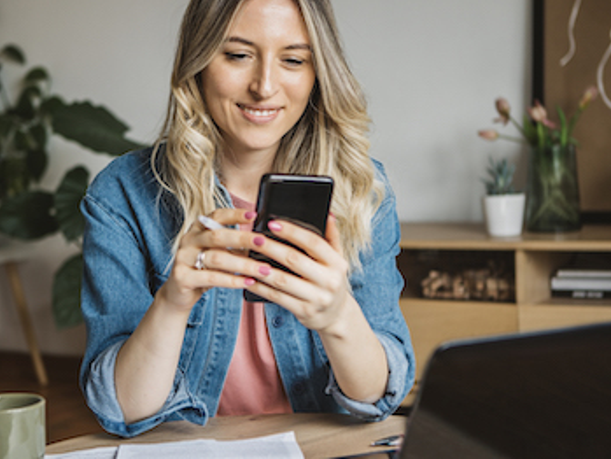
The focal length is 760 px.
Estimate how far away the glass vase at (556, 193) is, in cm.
225.6
